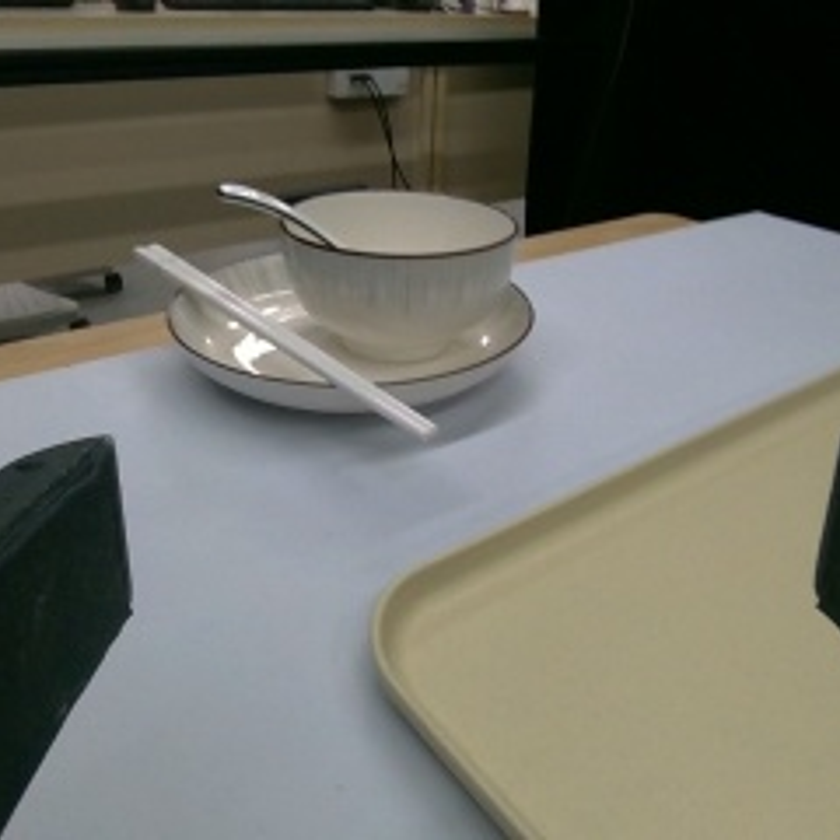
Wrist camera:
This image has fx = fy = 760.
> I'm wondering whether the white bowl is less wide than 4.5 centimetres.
No.
